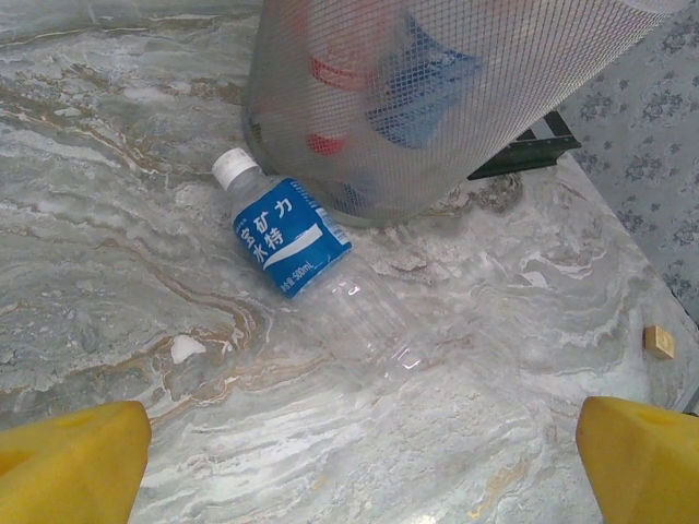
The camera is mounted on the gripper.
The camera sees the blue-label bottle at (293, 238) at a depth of 11.4 inches.
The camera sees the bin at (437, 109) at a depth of 10.2 inches.
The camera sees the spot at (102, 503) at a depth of 3.1 inches.
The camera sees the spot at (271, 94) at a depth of 12.5 inches.
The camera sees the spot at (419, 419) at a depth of 13.3 inches.
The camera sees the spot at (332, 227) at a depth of 12.2 inches.
